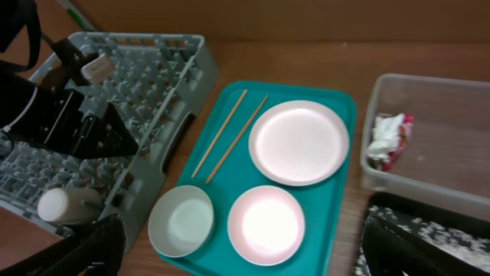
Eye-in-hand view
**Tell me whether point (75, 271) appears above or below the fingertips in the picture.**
below

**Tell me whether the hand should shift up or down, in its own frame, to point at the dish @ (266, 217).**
down

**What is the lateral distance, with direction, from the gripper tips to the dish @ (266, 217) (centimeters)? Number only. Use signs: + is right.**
3.8

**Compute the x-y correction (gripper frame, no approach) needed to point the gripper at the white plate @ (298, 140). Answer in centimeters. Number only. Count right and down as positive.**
(10.9, 14.1)

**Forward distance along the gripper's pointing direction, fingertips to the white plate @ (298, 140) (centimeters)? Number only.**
37.6

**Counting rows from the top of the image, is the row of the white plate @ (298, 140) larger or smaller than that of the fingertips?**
smaller

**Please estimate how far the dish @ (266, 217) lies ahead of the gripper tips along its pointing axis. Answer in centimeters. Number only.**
26.0

